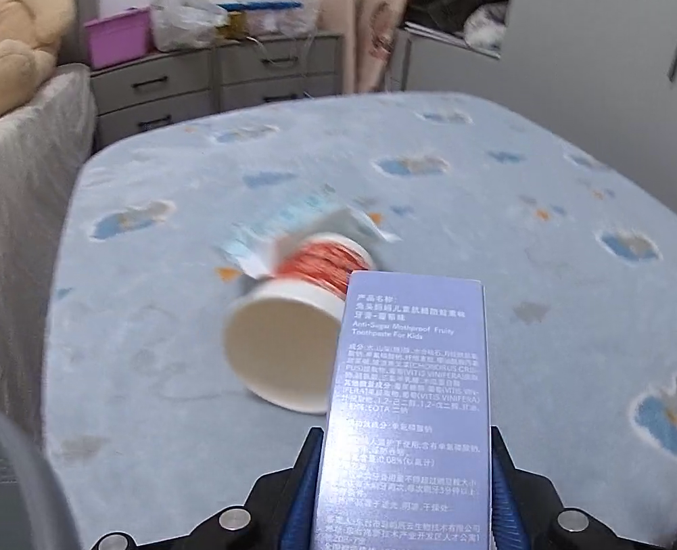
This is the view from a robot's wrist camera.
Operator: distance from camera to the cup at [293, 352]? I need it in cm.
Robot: 18.8
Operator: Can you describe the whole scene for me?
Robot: A gripper holds a purple box with printed text above a light blue surface patterned with cloud-like shapes. Behind the box, a white cup with a red band lies on its side next to a pale, crumpled wrapper or packet. Grey drawers with black handles stand in the background, with a pink container and plastic bags on top.
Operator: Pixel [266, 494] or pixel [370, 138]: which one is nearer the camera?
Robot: pixel [266, 494]
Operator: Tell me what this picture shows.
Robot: A purple box is held in a gripper over a light blue patterned surface, with a cup tipped over behind it and grey drawers in the background.
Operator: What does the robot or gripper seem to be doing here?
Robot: It seems to be holding a box of kids' toothpaste over a surface covered in light blue cloth.
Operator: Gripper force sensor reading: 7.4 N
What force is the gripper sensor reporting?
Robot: 7.4 N
